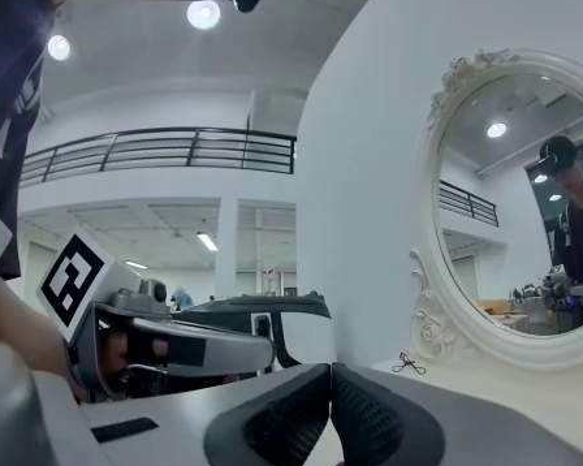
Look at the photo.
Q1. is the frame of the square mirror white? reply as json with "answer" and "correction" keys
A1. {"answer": "yes, the frame is white", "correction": "the mirror is oval, not square"}

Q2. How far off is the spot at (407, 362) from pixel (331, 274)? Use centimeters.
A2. 87.4 cm

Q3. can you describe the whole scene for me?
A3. a pair of dark gripper jaws points toward a white surface with an ornate oval mirror on the right, and another hand-held gripper with a black and white marker is on the left. behind them is a bright white indoor space with an upper level and a black railing. a person in a dark cap shows up in the mirror.

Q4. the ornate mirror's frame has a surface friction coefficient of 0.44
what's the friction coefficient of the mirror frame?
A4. it's 0.44

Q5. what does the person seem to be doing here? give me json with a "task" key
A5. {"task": "using hand-held grippers at a white table with a mirror, possibly to pick up or move a small item"}

